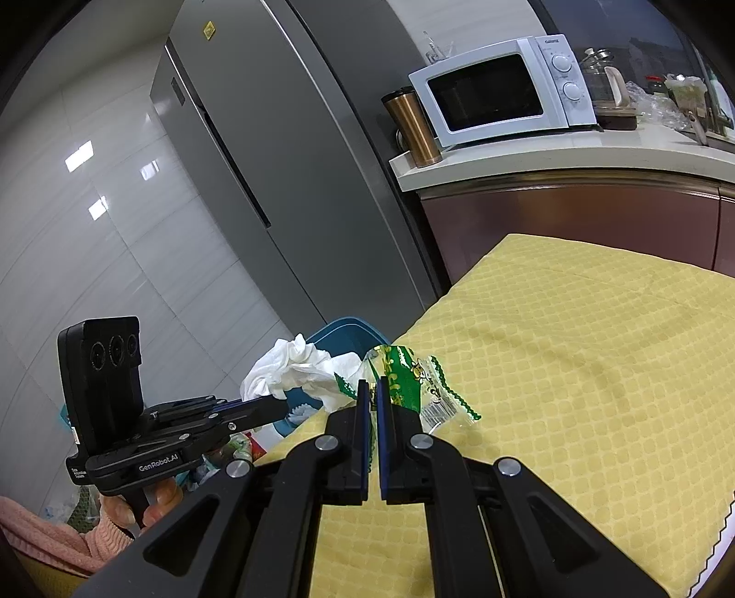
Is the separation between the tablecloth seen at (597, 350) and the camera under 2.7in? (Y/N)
N
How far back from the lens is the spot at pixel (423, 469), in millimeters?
Close to 75mm.
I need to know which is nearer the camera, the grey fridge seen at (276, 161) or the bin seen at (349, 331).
That's the bin.
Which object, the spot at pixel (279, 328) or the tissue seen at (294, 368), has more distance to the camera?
Probably the spot at pixel (279, 328).
